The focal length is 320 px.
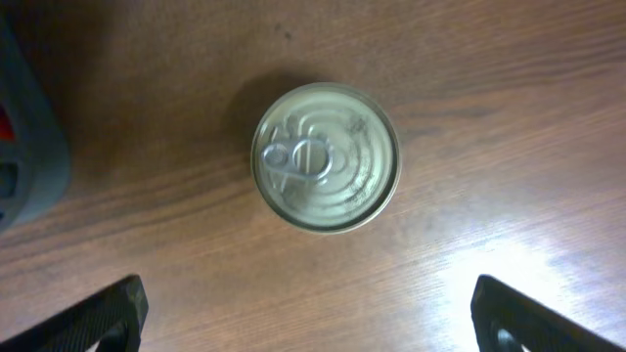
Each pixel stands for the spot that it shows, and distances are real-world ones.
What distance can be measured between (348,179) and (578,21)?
175mm

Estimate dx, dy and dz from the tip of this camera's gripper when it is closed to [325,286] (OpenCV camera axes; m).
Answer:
(0.010, 0.036, 0.106)

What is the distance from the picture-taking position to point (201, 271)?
20.2 centimetres

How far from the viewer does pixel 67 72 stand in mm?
198

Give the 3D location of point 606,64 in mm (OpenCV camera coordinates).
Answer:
(182, -68, 193)

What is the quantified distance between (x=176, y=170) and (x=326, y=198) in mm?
98

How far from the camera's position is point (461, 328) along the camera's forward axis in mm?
201

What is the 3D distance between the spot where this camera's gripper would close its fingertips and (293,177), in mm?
81

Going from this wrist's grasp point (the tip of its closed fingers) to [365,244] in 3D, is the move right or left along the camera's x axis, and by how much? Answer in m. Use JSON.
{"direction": "right", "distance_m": 0.035}

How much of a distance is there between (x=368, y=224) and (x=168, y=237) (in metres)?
0.127

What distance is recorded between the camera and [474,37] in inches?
7.63

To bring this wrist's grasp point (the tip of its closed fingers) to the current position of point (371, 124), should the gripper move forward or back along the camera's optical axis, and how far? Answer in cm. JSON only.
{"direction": "forward", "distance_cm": 6.9}

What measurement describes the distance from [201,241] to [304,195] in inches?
3.14

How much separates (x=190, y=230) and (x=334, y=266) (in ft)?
0.308

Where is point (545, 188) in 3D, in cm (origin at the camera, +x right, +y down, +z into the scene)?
(14.7, 0.8, 19.7)

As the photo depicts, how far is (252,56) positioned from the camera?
19.6 cm

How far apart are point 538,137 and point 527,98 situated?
25 mm

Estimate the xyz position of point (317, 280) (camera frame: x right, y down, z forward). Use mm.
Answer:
(5, 67, 201)

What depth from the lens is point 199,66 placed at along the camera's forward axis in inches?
7.76

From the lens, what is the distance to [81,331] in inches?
2.69

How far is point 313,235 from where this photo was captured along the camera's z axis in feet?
0.656

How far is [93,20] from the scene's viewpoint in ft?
0.646
